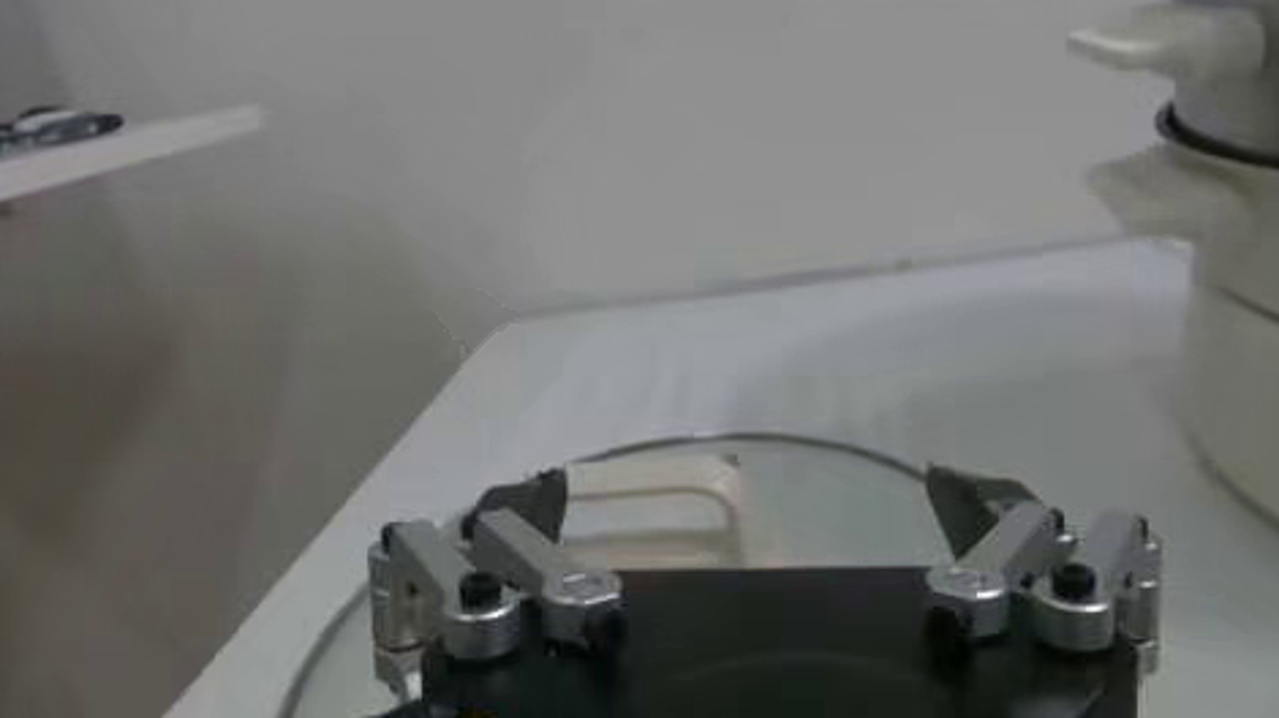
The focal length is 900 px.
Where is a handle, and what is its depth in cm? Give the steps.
Pixel: (1187, 42)
Opposite edges: (1068, 42), (1264, 42)
Size in pixels = 1264 - 1068 = 196 px
Real size ~ 6.9 cm
Depth = focal length * real size / size in pixels = 900 * 6.9 / 196 = 31.7 cm
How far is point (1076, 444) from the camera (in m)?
0.428
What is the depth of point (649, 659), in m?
0.143
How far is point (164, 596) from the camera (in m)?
0.880
